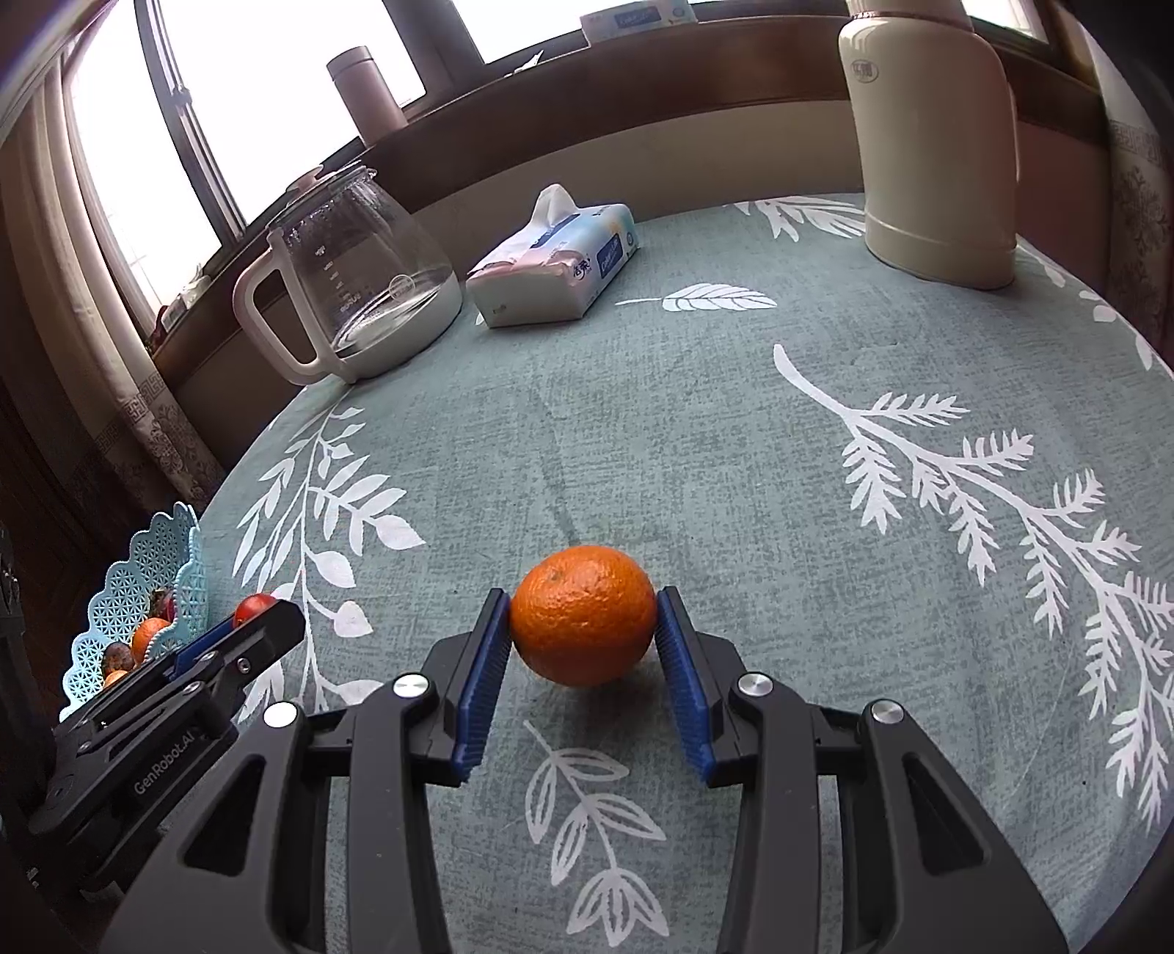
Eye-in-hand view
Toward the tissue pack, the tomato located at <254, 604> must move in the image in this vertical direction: up.
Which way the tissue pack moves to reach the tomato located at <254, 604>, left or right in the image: left.
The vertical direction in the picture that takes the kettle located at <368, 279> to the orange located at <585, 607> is down.
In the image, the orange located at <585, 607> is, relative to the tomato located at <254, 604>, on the right.
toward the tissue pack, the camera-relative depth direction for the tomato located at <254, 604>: farther
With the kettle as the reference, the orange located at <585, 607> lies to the right in the picture.
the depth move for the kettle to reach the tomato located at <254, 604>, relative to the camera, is closer
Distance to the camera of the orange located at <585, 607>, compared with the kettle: closer.
